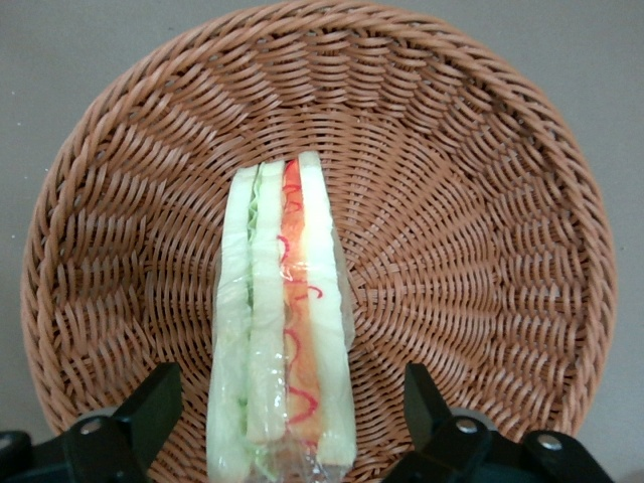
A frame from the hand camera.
offset to the sandwich seen at (282, 312), gripper frame: left by 4 mm / up by 31 mm / back by 14 mm
